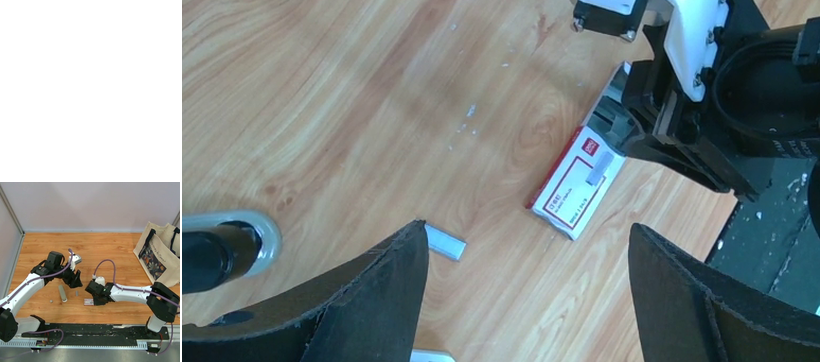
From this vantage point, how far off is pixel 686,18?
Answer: Around 15.1 centimetres
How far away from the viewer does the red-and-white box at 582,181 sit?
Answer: Around 30.3 centimetres
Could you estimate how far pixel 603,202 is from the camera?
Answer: Around 32.1 centimetres
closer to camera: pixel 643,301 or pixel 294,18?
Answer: Pixel 643,301
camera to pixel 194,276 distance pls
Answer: Around 20.6 centimetres
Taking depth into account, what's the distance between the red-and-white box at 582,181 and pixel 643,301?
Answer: Around 18.0 centimetres
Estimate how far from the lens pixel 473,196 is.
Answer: Around 29.8 centimetres
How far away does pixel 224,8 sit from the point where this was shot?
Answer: Around 26.0 centimetres
